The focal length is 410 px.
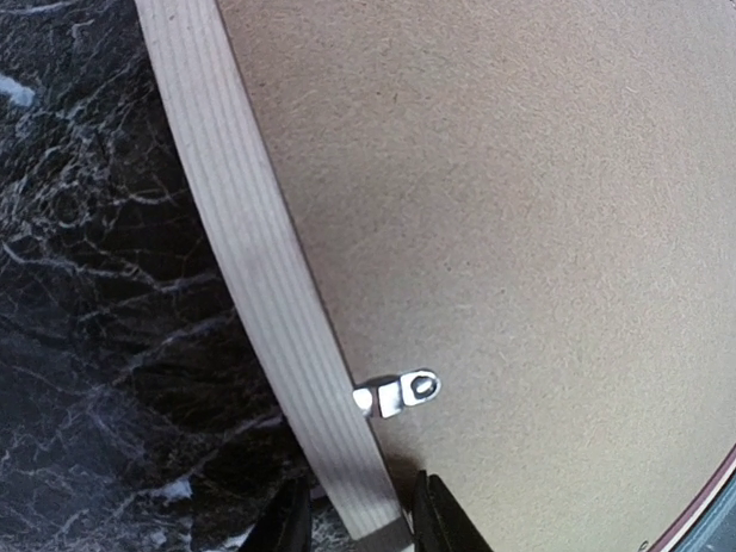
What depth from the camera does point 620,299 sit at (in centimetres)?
12.0

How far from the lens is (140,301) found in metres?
0.080

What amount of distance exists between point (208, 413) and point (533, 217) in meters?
0.097

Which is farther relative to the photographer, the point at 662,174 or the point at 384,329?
the point at 662,174

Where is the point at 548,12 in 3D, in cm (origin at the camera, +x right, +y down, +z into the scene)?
(5.6, -8.0, 9.9)

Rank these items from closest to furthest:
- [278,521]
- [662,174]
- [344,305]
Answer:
1. [278,521]
2. [344,305]
3. [662,174]

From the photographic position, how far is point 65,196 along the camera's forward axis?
0.071 meters

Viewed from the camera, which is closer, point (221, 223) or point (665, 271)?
point (221, 223)

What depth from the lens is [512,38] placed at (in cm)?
9.6

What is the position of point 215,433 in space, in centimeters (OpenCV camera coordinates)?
(-3.6, 3.8, 8.9)

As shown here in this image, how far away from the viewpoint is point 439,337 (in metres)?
0.099

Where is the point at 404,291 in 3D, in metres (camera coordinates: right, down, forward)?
(0.009, 0.004, 0.095)

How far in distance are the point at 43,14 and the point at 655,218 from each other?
19.4 centimetres

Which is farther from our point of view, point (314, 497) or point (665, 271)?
point (665, 271)

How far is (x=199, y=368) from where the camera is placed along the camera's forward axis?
86mm

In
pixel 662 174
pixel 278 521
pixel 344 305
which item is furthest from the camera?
pixel 662 174

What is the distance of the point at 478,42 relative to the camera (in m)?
0.093

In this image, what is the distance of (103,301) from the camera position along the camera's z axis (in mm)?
77

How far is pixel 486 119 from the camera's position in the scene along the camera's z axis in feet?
0.316

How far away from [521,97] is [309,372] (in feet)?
0.290

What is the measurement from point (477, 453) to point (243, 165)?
0.098m

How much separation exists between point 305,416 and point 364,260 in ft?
0.119

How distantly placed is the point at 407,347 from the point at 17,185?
0.100 m
